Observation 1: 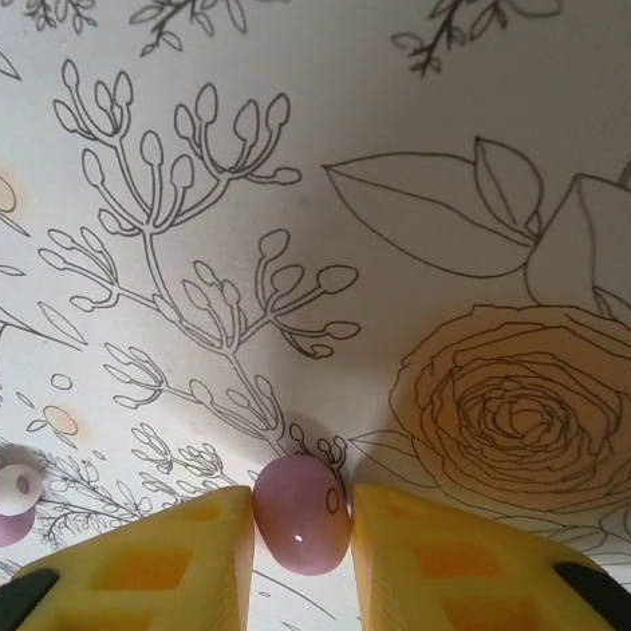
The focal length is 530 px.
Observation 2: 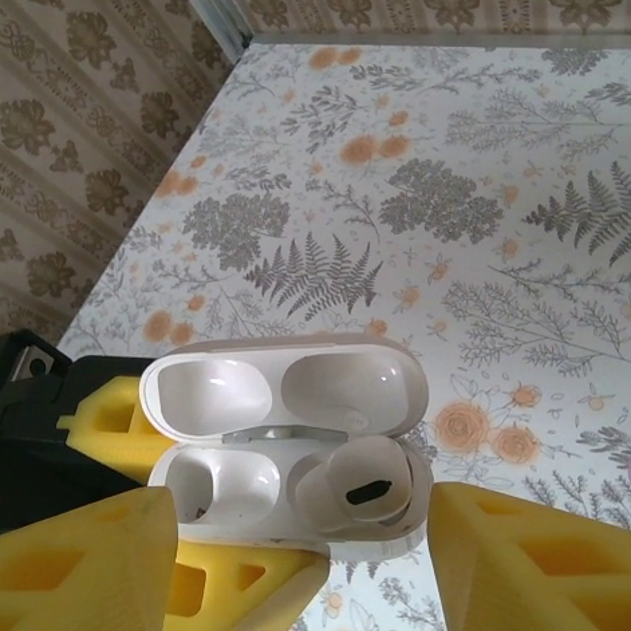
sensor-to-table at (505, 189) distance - 48.4 centimetres
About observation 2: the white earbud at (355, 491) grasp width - 1.5 centimetres
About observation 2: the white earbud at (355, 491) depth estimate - 9.8 centimetres
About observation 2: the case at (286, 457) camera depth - 10.8 centimetres
